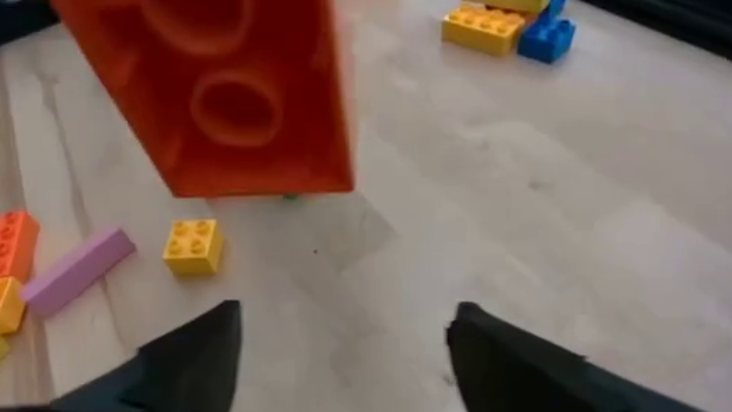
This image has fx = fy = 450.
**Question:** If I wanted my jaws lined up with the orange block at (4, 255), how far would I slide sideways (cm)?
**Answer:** Left: 22.9 centimetres

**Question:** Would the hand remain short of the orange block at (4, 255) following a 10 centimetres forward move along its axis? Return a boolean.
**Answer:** True

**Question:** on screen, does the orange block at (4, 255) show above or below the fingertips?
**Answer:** Above

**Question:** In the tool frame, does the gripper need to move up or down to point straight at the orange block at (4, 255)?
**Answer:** Down

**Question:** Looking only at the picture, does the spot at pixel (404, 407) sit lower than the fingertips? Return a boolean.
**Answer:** True

